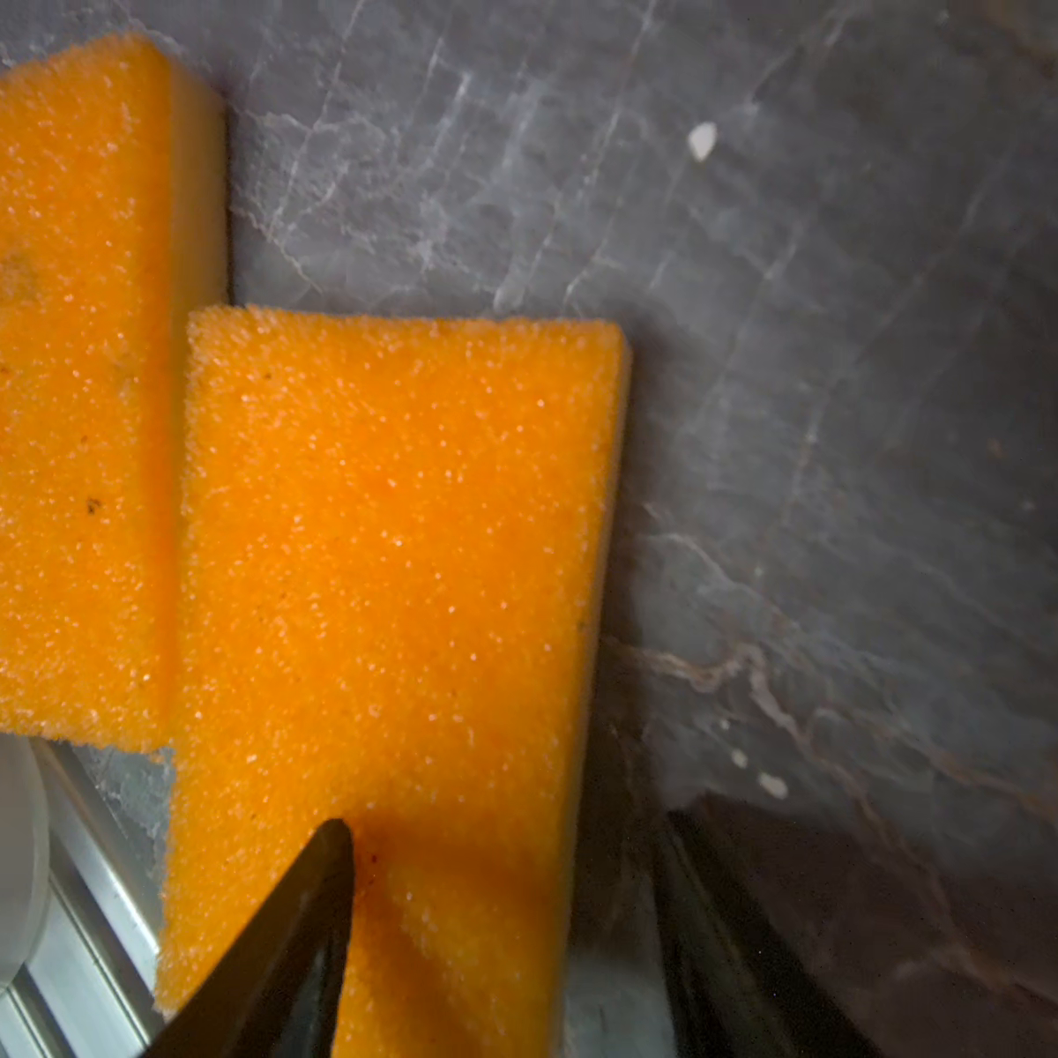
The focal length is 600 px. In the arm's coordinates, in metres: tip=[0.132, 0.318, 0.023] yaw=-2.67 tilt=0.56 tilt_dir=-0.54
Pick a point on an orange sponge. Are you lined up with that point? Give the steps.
Orange sponge: at (52, 182)
Spot straight below the gripper: (489, 852)
Offset right in the picture ≈ -0.078 m
Offset up in the picture ≈ 0.106 m
Picture right, in the arm's axes = (cos(yaw), sin(yaw)) = (cos(-2.67), sin(-2.67)) = (-0.891, -0.454)
Picture up, in the arm's axes = (-sin(yaw), cos(yaw)) = (0.454, -0.891)
Move = offset right × picture right + offset up × picture up = -0.078 × (-0.891, -0.454) + 0.106 × (0.454, -0.891) = (0.118, -0.059) m
New position = tip + move = (0.132, 0.318) + (0.118, -0.059) = (0.250, 0.259) m
Distance to move = √(0.118² + (-0.059)²) = 0.132 m
Lined up (within 0.02 m)? 0.132 ≥ 0.02, so no
